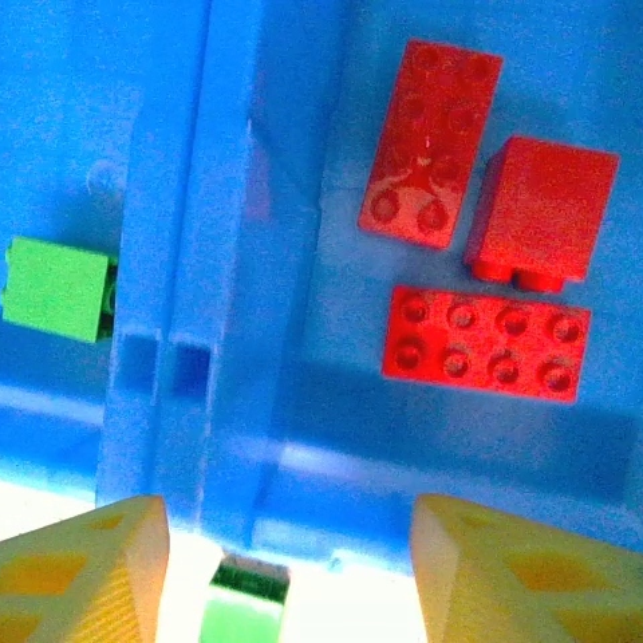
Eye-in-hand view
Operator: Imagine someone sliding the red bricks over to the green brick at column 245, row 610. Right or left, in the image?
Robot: Left
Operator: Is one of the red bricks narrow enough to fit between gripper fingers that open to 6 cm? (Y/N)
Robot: Y
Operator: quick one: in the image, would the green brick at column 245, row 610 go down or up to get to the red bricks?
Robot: Up
